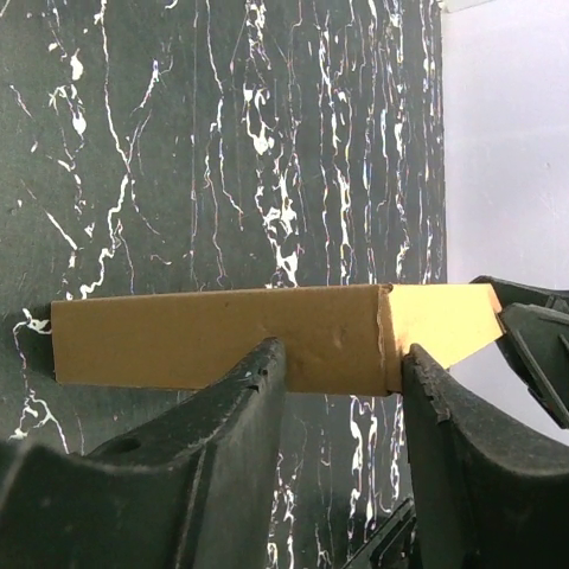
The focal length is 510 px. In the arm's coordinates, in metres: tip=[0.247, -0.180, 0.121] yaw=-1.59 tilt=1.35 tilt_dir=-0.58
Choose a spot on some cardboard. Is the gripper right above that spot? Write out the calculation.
Cardboard: at (160, 340)
Going straight down, the gripper lands at: (340, 350)
Error right in the image: about -0.005 m
Error up in the image: about 0.002 m
Image right, in the arm's axes = (cos(yaw), sin(yaw)) = (cos(-1.59), sin(-1.59)) = (-0.019, -1.000)
Image up, in the arm's axes = (-sin(yaw), cos(yaw)) = (1.000, -0.019)
Move = error right * image right + error up * image up = -0.005 * (-0.019, -1.000) + 0.002 * (1.000, -0.019) = (0.002, 0.005) m
New position = tip + move = (0.247, -0.180) + (0.002, 0.005) = (0.249, -0.175) m
Distance to move = sqrt(0.002^2 + 0.005^2) = 0.005 m
Lined up (within 0.02 m)? 0.005 < 0.02, so yes
